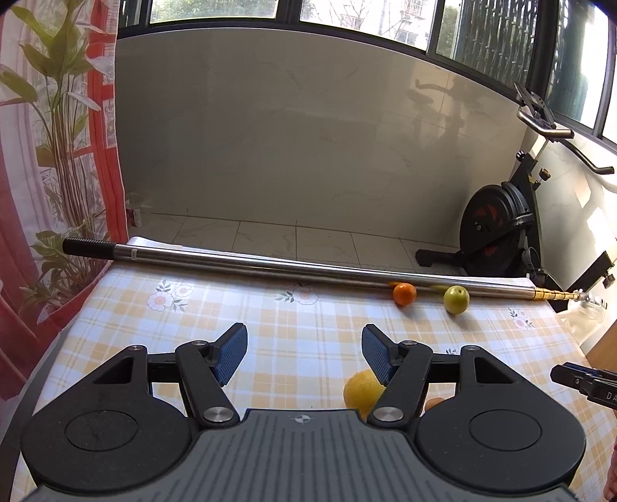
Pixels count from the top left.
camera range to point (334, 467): 4.4 cm.
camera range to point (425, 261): 141.6 cm.
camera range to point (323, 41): 97.2 cm.
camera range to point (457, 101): 111.1 cm.
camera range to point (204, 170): 131.6 cm.
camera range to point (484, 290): 48.0 cm.
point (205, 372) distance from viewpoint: 7.9 cm.
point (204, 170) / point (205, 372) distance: 140.3 cm.
